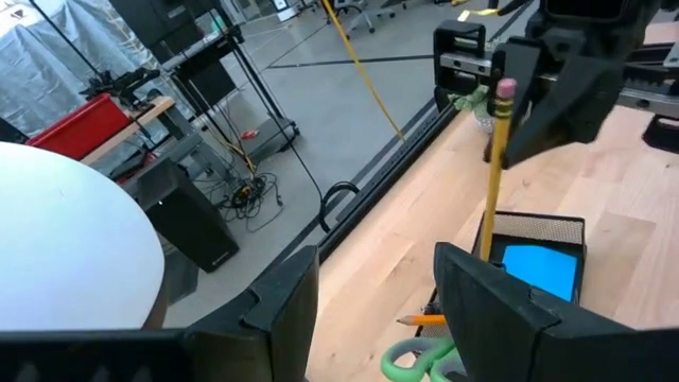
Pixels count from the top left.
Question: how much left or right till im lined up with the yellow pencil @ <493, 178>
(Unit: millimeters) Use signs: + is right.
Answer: +83

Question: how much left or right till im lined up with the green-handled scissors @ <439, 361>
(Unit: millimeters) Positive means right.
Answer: +58

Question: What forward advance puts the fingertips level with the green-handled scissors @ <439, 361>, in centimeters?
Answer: 9.1

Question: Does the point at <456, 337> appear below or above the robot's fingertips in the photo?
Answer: below

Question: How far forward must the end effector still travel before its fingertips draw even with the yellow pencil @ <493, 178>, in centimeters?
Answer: 10.5

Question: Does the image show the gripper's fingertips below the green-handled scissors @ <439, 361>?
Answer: no

